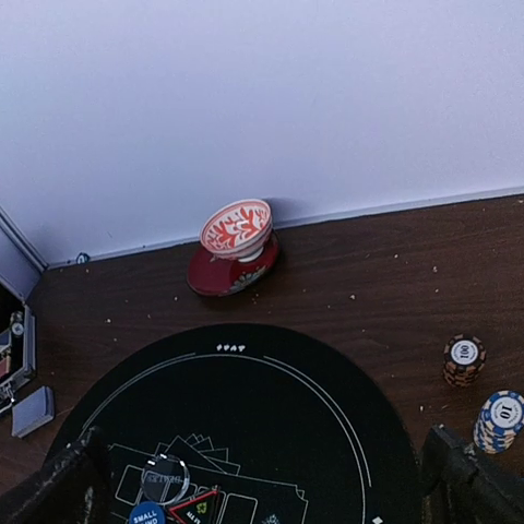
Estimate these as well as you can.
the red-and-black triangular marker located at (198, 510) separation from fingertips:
30.9cm.
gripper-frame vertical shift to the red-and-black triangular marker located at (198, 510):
Down 27.5cm.
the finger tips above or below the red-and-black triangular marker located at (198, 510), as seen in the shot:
Above.
